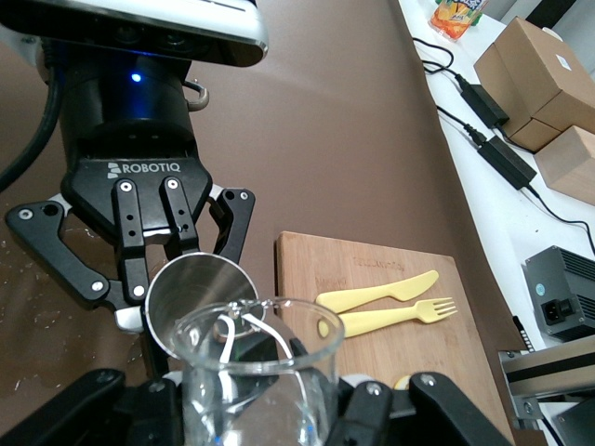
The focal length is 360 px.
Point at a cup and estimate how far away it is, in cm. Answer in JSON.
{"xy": [200, 294], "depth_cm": 18.7}
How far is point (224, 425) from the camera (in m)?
0.092
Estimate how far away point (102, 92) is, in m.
0.179
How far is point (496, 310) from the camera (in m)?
0.467
